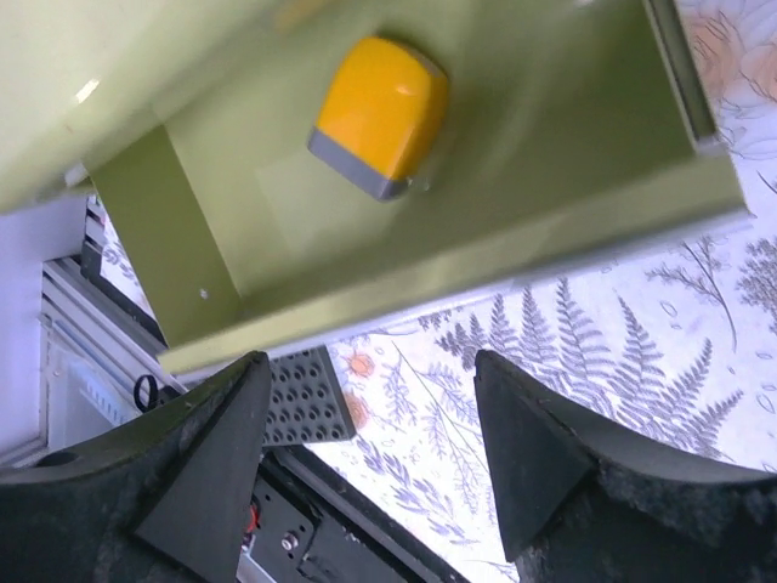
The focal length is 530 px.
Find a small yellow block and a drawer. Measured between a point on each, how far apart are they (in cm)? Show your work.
Small yellow block: pixel (381, 115), depth ≈ 19.5 cm
Drawer: pixel (578, 167), depth ≈ 18.3 cm
Offset across the image ≈ 7.2 cm
Depth offset = 19.5 - 18.3 = 1.2 cm
Straight-line distance = √(offset across the image² + depth offset²) = √(7.2² + 1.2²) = 7.3 cm
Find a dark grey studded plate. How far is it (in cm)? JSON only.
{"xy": [310, 418], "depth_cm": 39.3}
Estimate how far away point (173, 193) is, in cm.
27.5
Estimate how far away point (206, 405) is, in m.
0.100
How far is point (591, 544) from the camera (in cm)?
6.8
